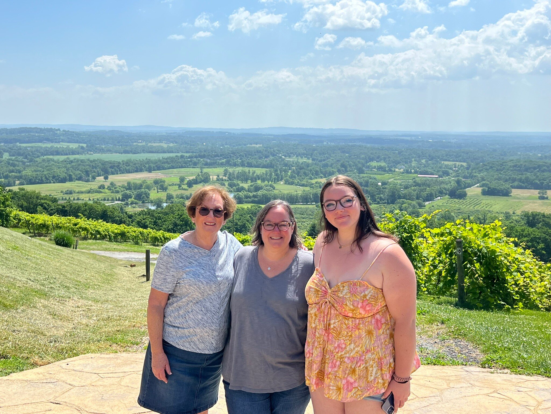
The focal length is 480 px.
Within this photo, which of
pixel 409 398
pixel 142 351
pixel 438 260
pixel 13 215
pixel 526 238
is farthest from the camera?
pixel 13 215

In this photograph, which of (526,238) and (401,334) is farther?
(526,238)

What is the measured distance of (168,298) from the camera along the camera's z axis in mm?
2391

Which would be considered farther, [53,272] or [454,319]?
[53,272]

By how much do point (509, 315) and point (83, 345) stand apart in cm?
556

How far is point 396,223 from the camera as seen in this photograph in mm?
9367

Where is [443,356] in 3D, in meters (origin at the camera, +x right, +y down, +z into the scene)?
(1.61, 1.43, 4.65)

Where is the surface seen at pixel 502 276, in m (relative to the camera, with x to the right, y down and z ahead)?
(3.50, 1.06, 7.45)

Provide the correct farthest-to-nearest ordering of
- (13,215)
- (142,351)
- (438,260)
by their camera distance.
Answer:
1. (13,215)
2. (438,260)
3. (142,351)

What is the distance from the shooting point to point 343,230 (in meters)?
2.22

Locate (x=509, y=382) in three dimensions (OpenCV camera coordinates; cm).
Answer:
(186, 140, 385)

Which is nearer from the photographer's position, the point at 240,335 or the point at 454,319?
the point at 240,335

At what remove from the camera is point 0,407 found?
3.35 m

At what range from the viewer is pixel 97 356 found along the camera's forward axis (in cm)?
468

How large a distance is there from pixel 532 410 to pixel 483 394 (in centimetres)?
36

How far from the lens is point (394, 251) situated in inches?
80.3

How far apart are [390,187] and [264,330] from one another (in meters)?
67.4

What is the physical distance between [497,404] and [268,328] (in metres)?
2.19

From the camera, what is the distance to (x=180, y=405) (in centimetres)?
240

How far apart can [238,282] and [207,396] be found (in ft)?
2.12

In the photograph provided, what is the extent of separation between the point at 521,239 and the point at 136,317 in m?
19.7

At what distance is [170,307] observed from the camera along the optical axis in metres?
2.38

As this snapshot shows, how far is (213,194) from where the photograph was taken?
2.47m
